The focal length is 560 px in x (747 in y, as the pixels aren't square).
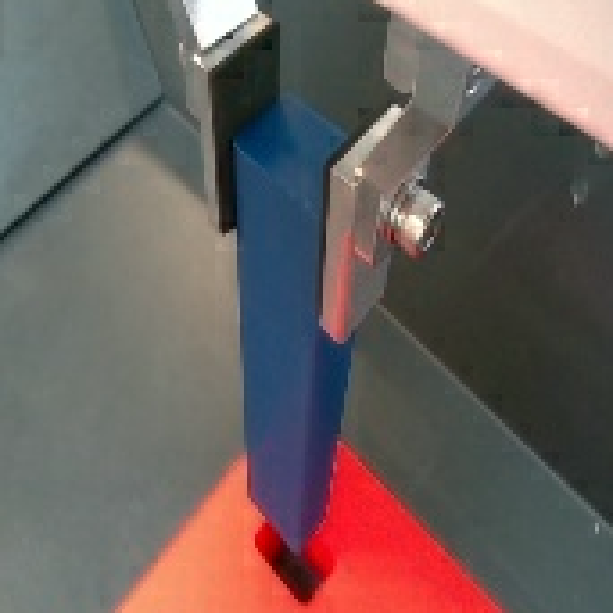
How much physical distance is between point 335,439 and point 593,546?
200mm

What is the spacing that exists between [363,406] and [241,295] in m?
0.203

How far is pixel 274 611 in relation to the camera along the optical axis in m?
0.252

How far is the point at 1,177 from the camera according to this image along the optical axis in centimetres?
41.8

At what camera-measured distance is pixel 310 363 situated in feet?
0.522

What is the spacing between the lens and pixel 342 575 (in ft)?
0.854

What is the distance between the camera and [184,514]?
322mm

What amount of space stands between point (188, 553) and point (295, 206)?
0.587ft

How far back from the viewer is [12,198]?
1.382 ft

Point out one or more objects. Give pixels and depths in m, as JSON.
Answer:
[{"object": "bar", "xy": [281, 306], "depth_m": 0.155}]

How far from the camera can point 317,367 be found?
16.0 cm

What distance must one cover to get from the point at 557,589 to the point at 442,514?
0.216ft

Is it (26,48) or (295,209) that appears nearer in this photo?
(295,209)

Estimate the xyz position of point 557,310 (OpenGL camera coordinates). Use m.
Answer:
(0.131, -0.002, -0.303)

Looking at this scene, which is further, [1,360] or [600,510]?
[1,360]

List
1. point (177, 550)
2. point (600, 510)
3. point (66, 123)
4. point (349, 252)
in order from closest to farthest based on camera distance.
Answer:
point (349, 252) < point (177, 550) < point (600, 510) < point (66, 123)

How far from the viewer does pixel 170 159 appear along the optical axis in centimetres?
45.2

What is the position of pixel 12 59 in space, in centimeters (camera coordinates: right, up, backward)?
(-22.7, 14.4, -42.5)
